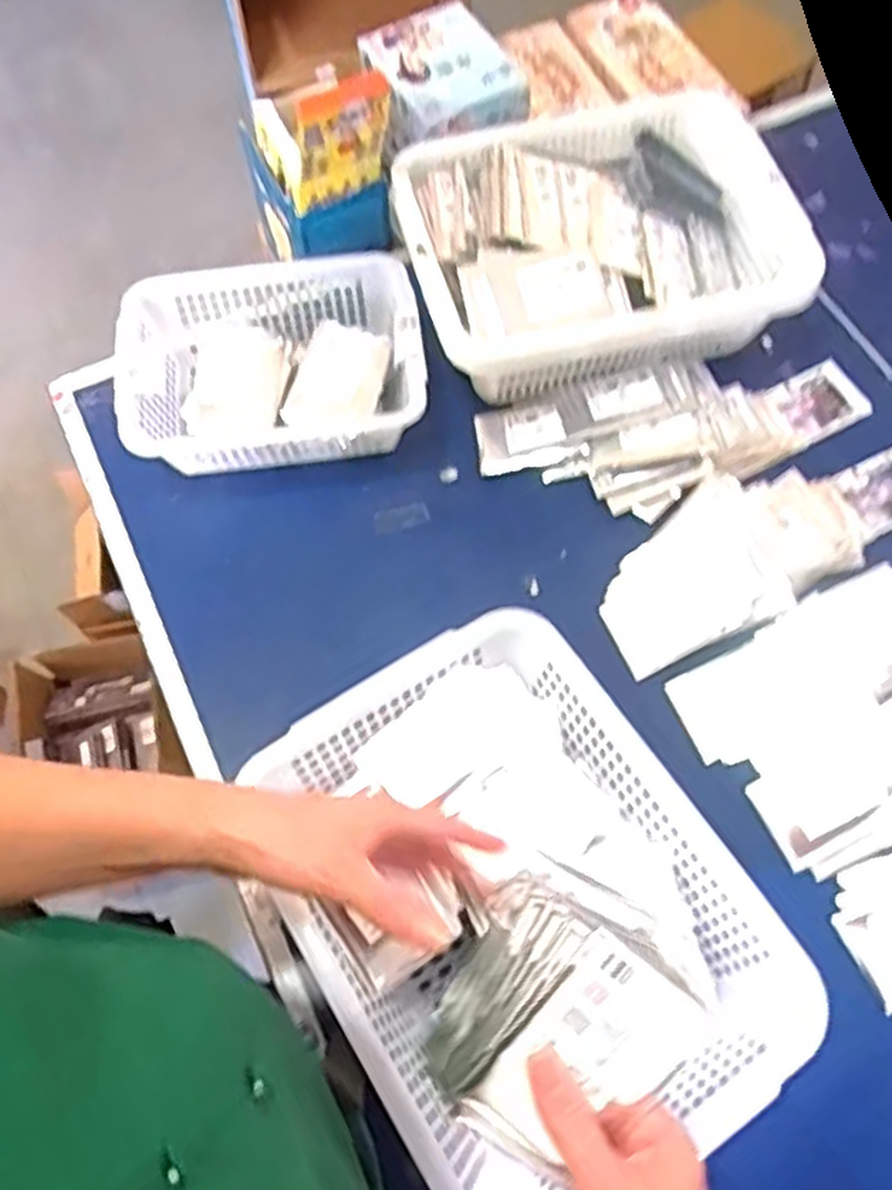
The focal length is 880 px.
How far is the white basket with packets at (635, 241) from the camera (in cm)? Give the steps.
Opposite edges: (419, 288), (801, 204)
Physical span ≈ 37.7 cm
Span in pixels = √((801 − 419)² + (288 − 204)²) = 391 px
Distance from the camera = focal length × physical span ÷ span in pixels = 880 × 37.7 ÷ 391 = 84.8 cm
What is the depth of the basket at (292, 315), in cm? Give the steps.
Opposite edges: (113, 383), (425, 348)
Physical span ≈ 29.2 cm
Span in pixels = √((425 − 113)² + (383 − 348)²) = 314 px
Distance from the camera = focal length × physical span ÷ span in pixels = 880 × 29.2 ÷ 314 = 81.8 cm
